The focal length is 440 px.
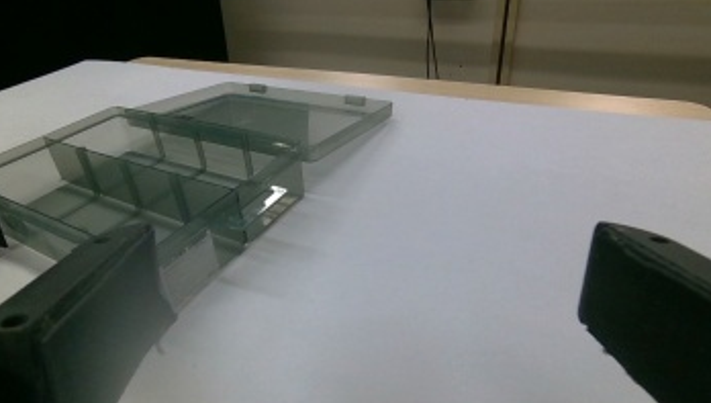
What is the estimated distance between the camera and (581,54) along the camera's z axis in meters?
1.420

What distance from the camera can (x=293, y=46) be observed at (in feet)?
5.684

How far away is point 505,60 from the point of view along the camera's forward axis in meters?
1.501

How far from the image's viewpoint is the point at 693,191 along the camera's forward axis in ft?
0.920

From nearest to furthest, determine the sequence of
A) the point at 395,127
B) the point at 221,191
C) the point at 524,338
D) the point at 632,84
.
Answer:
the point at 524,338, the point at 221,191, the point at 395,127, the point at 632,84

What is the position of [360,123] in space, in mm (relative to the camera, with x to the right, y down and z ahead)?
(4, -64, 367)

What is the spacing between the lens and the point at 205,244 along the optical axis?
220 mm

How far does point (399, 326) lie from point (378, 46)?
153.8 centimetres

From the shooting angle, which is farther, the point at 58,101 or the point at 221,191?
the point at 58,101

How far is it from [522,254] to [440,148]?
5.14 inches

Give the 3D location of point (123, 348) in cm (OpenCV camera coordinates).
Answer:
(-4.0, 2.5, 7.3)

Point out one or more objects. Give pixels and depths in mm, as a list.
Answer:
- tray (115, 178): 295 mm

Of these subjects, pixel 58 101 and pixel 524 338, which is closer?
pixel 524 338

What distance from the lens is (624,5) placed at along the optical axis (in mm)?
1314

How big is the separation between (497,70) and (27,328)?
1.623m

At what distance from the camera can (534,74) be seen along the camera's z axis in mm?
1501

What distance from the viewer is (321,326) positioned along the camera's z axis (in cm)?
20.6

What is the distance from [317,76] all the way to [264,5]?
1275 millimetres
